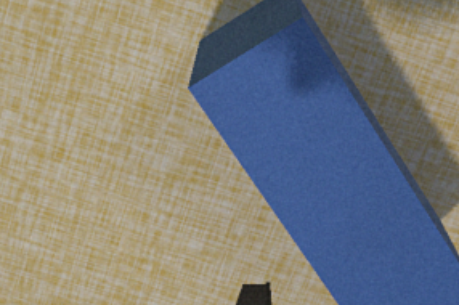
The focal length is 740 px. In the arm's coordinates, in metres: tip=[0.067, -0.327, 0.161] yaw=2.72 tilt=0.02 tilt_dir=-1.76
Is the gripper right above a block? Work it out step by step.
Block: pixel (331, 174)
Spot straight below the gripper: (325, 149)
Gap right in the image ≈ 0.002 m
Gap up in the image ≈ -0.009 m
Image right, in the arm's axes = (cos(yaw), sin(yaw)) = (cos(2.72), sin(2.72)) = (-0.912, 0.409)
Image up, in the arm's axes = (-sin(yaw), cos(yaw)) = (-0.409, -0.912)
Move = gap right × image right + gap up × image up = 0.002 × (-0.912, 0.409) + (-0.009) × (-0.409, -0.912) = (0.002, 0.009) m
Target = tip + move = (0.067, -0.327) + (0.002, 0.009) = (0.069, -0.318) m
Length of the move = √(0.002² + 0.009²) = 0.009 m
Lined up (within 0.02 m)? 0.009 < 0.02, so yes
